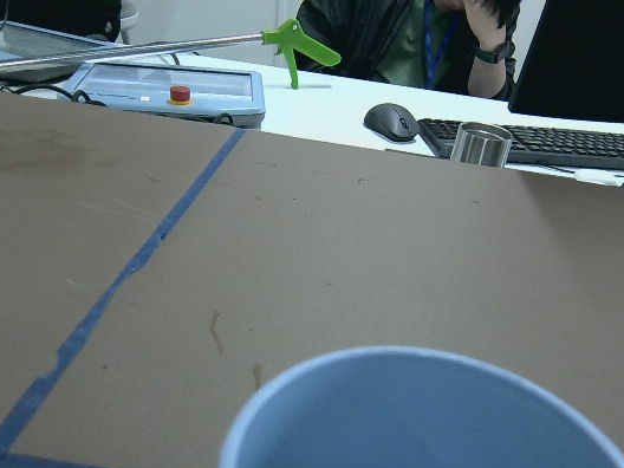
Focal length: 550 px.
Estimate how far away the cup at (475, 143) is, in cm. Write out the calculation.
Physical size ≈ 5.5 cm
Opposite edges: (455, 140), (509, 148)
Apparent size = √((509 − 455)² + (148 − 140)²) = 55 px
Distance = focal length × physical size / apparent size = 550 × 5.5 / 55 = 55.0 cm
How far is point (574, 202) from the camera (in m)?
0.492
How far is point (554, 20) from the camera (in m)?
0.528
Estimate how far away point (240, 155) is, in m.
0.488
